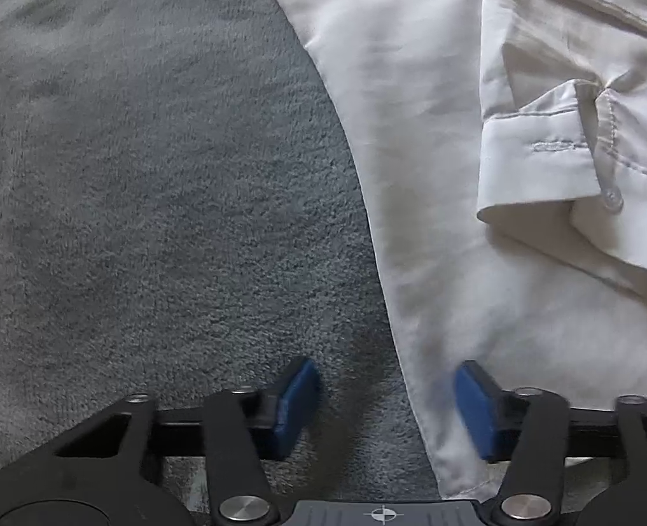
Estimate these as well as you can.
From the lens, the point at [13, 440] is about 15.8 centimetres away.
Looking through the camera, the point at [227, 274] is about 17.6 centimetres away.
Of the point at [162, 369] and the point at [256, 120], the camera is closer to the point at [162, 369].
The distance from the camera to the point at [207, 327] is 17.0 centimetres.
